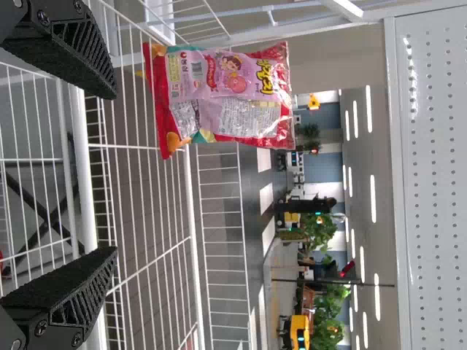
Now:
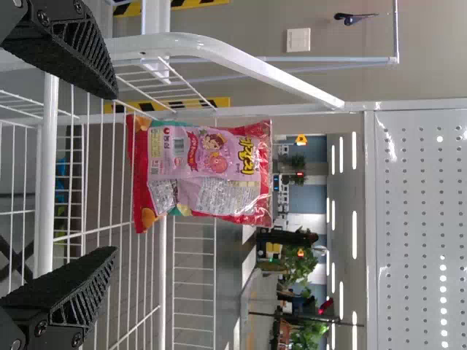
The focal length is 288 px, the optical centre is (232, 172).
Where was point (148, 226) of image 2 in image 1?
[173, 151]
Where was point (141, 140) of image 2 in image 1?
[159, 65]
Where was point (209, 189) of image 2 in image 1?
[231, 109]
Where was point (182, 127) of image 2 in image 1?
[199, 51]
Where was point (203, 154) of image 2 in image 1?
[222, 75]
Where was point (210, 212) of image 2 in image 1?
[233, 134]
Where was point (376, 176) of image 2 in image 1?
[399, 85]
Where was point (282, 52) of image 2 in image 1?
[288, 2]
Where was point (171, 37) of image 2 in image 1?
out of view
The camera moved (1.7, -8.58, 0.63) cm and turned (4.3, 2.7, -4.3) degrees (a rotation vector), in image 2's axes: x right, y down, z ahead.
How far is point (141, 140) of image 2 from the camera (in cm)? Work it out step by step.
Match in image 1: (159, 65)
Lens distortion: small
With the camera's turn undone = (159, 65) rotated by (-4.3, -2.7, 4.3) degrees = (154, 82)
Shift in y = 82 - 140 = -58 px
Pixels from centre = 82 - 172 = -90 px
Depth = (focal length * move down - pixels from centre * move ahead) / shift = (288 * (-8.58) - (-90) * 0.63) / (-58) = (-2471.04 - (-56.7)) / (-58) = -2414.34 / (-58) = 41.6 cm
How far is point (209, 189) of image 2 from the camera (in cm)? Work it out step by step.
Match in image 1: (231, 109)
Lens distortion: small
With the camera's turn undone = (231, 109) rotated by (-4.3, -2.7, 4.3) degrees = (221, 131)
Shift in y = 131 - 189 = -58 px
Pixels from centre = 131 - 172 = -41 px
Depth = (focal length * move down - pixels from centre * move ahead) / shift = (288 * (-8.58) - (-41) * 0.63) / (-58) = (-2471.04 - (-25.83)) / (-58) = -2445.21 / (-58) = 42.2 cm
